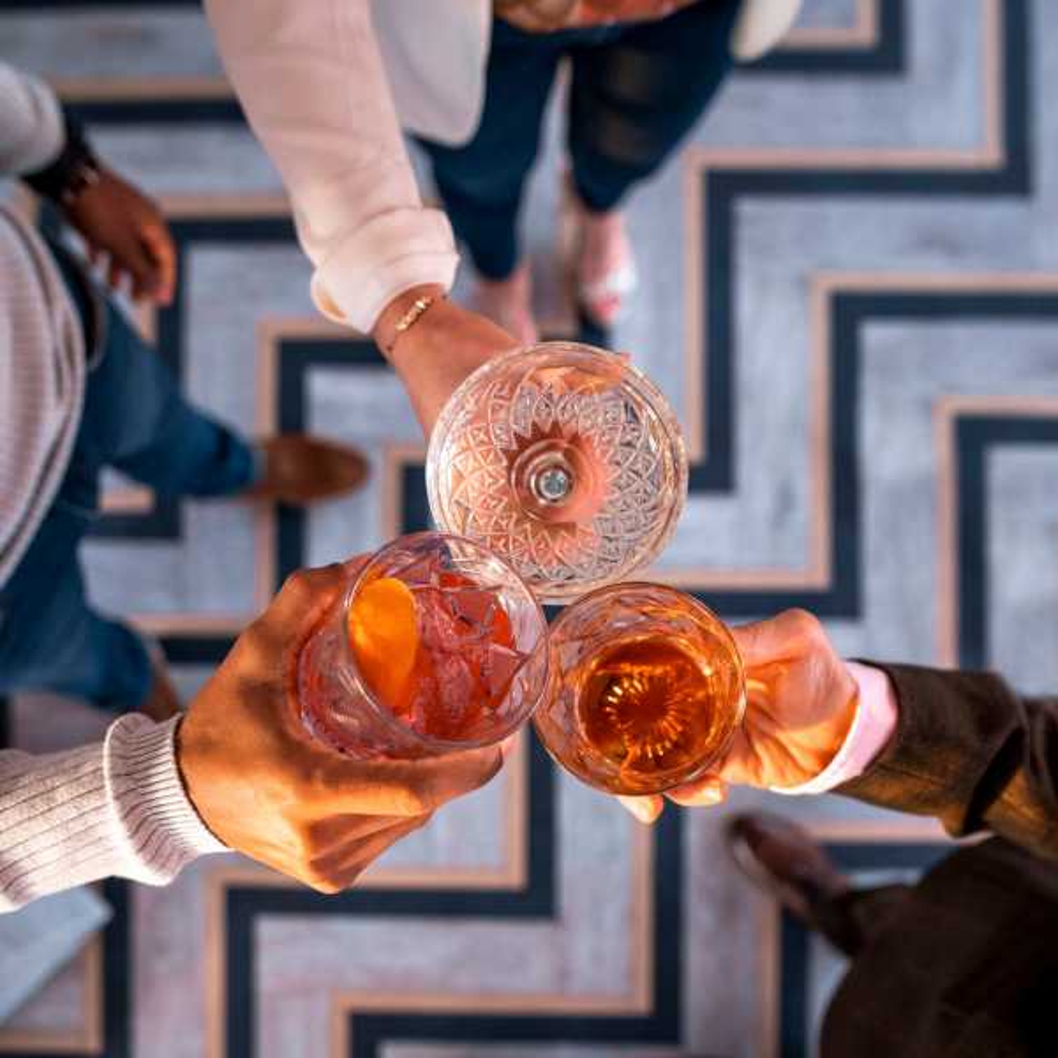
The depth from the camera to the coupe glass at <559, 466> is 63.2 centimeters.
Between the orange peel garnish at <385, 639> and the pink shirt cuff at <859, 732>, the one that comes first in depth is the orange peel garnish.
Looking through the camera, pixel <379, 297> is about 64.7 centimeters away.
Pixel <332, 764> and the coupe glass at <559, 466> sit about 15.0 centimeters from each other.
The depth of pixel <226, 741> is 58.6 centimeters.
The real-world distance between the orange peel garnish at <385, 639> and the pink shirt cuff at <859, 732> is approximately 22.1 centimeters.
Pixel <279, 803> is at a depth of 57.6 centimeters.
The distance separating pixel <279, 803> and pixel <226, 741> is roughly 3.1 centimeters.
